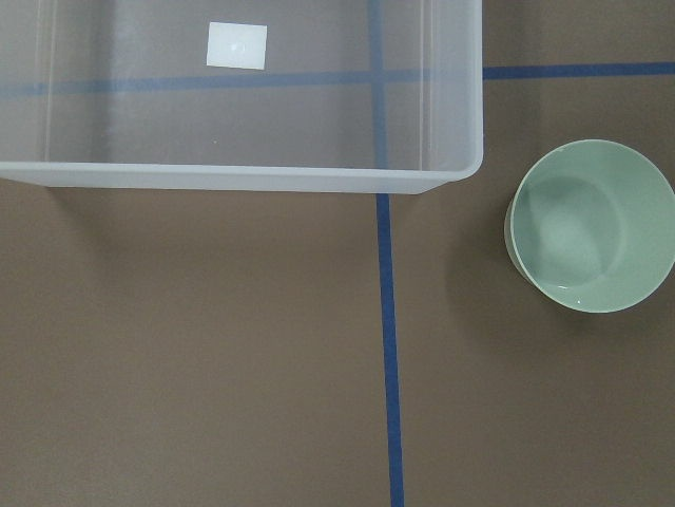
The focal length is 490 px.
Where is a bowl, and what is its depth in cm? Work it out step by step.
Location: (589, 226)
Edges: (589, 139), (589, 312)
Size in the image = 312 − 139 = 173 px
True size ≈ 12.5 cm
Depth = focal length × true size ÷ size in the image = 490 × 12.5 ÷ 173 = 35.4 cm
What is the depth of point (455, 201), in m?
0.385
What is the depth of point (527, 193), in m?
0.386
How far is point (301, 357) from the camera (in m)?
0.376
